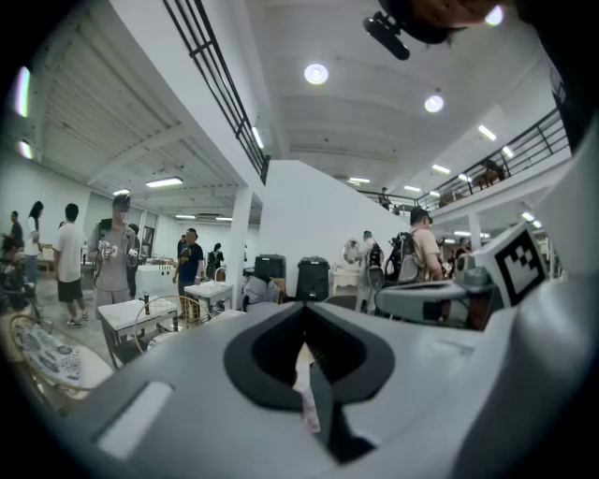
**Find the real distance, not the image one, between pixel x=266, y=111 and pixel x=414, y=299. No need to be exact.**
492 cm.

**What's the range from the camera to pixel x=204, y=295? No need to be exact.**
158 cm.

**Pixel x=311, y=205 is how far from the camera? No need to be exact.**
345 cm.

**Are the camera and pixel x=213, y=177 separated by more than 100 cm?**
Yes.

